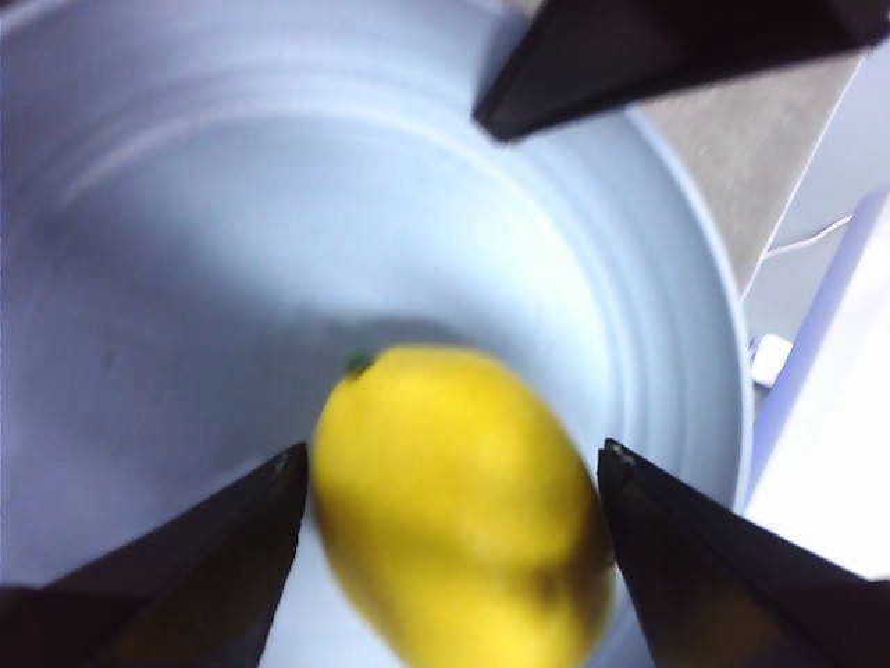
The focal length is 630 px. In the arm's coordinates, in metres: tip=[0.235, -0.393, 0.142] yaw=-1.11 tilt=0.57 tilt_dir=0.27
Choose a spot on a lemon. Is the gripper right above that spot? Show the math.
Lemon: pixel (459, 515)
Spot straight below the gripper: (455, 462)
Offset right in the picture ≈ -0.002 m
Offset up in the picture ≈ -0.009 m
Picture right, in the arm's axes = (cos(yaw), sin(yaw)) = (cos(-1.11), sin(-1.11)) = (0.445, -0.896)
Picture up, in the arm's axes = (-sin(yaw), cos(yaw)) = (0.896, 0.445)
Move = offset right · picture right + offset up · picture up = -0.002 · (0.445, -0.896) + (-0.009) · (0.896, 0.445) = (-0.009, -0.002) m
Goal = tip + move = (0.235, -0.393) + (-0.009, -0.002) = (0.226, -0.395) m
Length of the move = √((-0.009)² + (-0.002)²) = 0.009 m
Lined up (within 0.02 m)? 0.009 < 0.02, so yes
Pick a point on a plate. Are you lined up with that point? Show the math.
Plate: pixel (209, 209)
Spot straight below the gripper: (455, 462)
Offset right in the picture ≈ -0.062 m
Offset up in the picture ≈ 0.066 m
Picture right, in the arm's axes = (cos(yaw), sin(yaw)) = (cos(-1.11), sin(-1.11)) = (0.445, -0.896)
Picture up, in the arm's axes = (-sin(yaw), cos(yaw)) = (0.896, 0.445)
Move = offset right · picture right + offset up · picture up = -0.062 · (0.445, -0.896) + 0.066 · (0.896, 0.445) = (0.032, 0.085) m
Goal = tip + move = (0.235, -0.393) + (0.032, 0.085) = (0.267, -0.308) m
Length of the move = √(0.032² + 0.085²) = 0.091 m
Lined up (within 0.02 m)? 0.091 ≥ 0.02, so no
